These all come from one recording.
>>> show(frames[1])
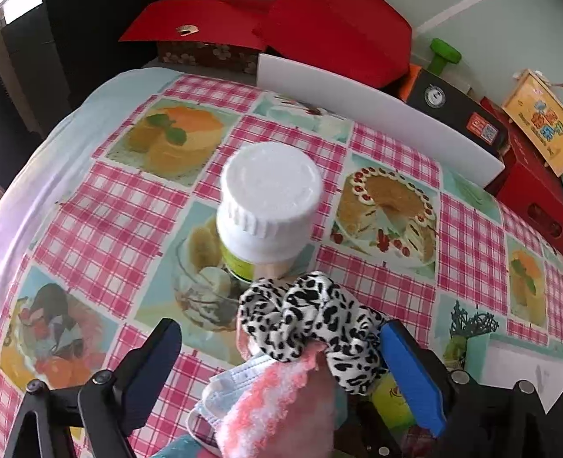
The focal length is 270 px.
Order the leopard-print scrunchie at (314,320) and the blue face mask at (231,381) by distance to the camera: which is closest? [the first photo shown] the leopard-print scrunchie
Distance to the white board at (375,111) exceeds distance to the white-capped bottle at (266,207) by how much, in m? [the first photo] 0.21 m
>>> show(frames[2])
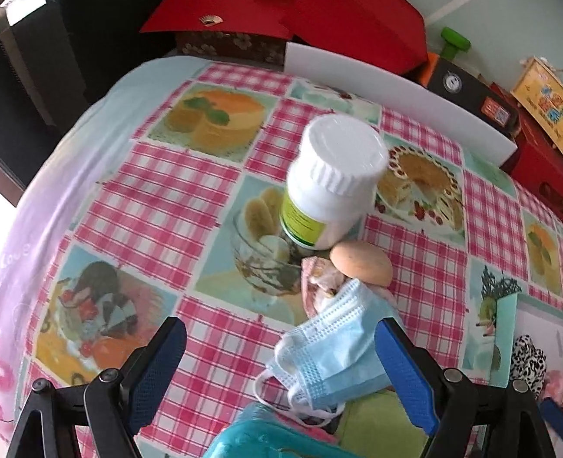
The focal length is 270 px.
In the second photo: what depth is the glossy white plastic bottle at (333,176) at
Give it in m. 0.13 m
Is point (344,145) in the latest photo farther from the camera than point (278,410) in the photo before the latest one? yes
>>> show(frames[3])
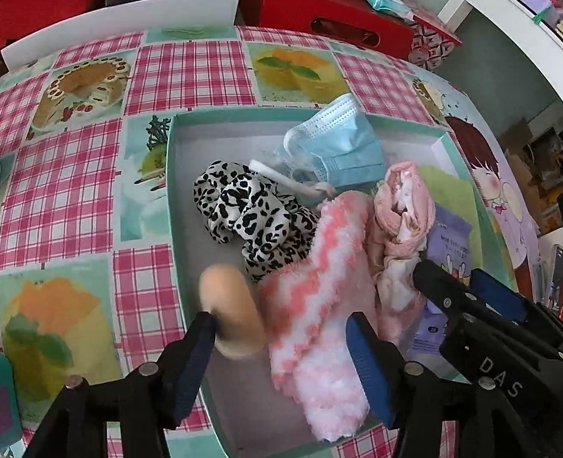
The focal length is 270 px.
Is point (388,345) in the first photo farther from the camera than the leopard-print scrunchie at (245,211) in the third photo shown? no
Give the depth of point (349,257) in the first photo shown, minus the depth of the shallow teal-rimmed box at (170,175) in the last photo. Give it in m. 0.07 m
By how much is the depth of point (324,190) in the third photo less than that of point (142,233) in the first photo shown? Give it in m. 0.04 m
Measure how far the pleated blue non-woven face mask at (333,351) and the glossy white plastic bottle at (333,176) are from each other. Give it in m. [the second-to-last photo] 0.10 m
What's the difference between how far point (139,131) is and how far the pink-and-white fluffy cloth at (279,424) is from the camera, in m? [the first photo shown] 0.16 m
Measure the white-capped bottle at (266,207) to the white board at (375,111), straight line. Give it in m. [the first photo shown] 0.30 m
